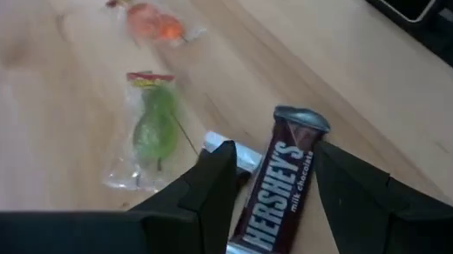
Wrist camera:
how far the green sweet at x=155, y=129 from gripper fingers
0.085 metres from the fingertips.
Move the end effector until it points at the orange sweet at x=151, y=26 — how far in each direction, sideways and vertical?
0.079 metres to the left and 0.039 metres up, then it's aligned.
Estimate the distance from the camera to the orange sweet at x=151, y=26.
Roughly 0.194 metres.
